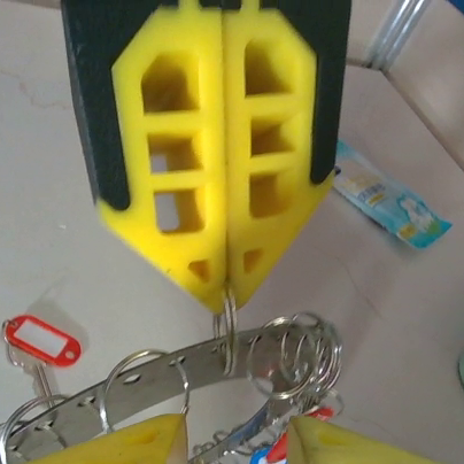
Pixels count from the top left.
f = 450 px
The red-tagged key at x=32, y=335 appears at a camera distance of 11.1 inches.
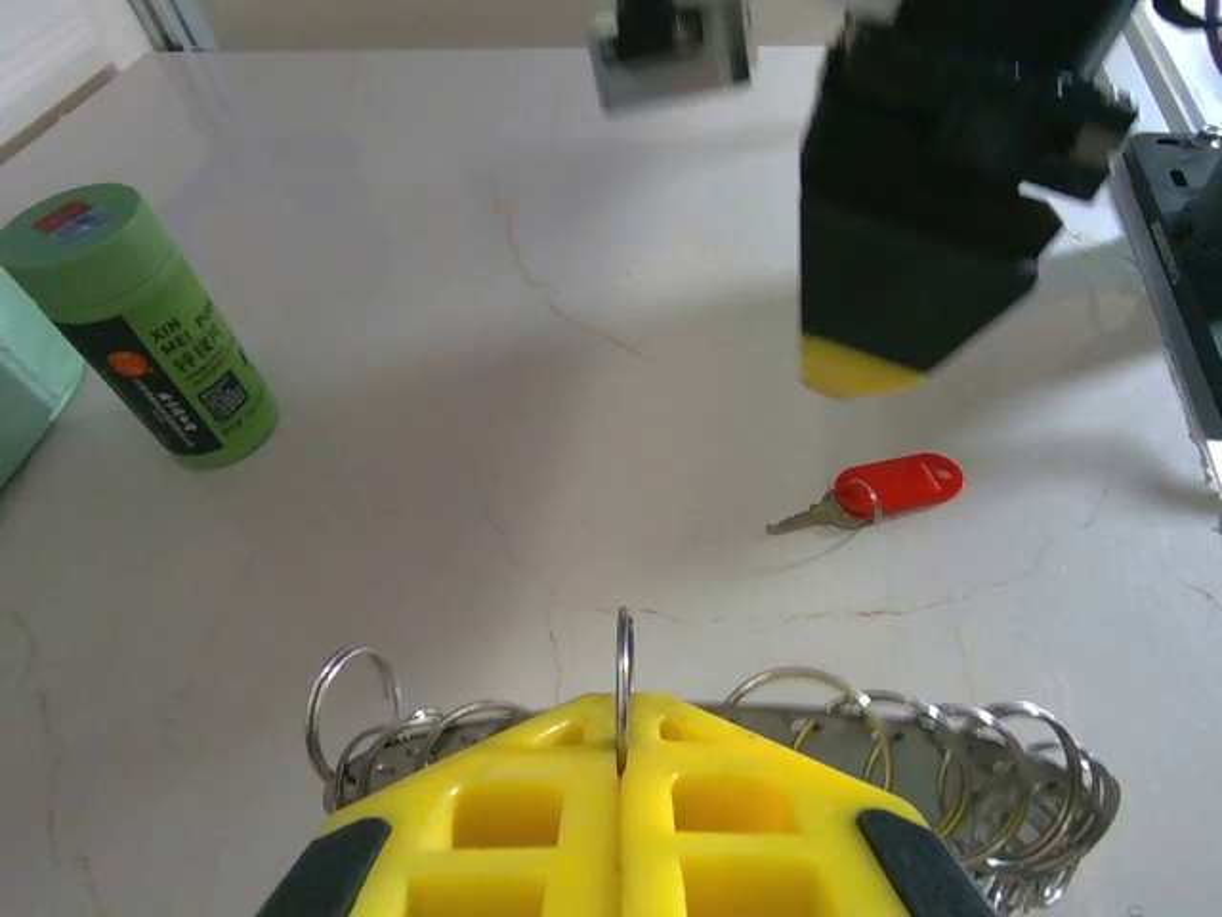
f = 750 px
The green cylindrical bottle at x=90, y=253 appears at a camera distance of 9.7 inches.
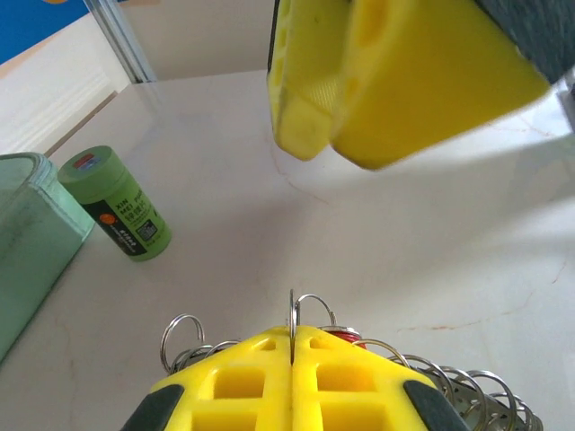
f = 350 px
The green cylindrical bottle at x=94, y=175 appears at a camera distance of 11.1 inches.
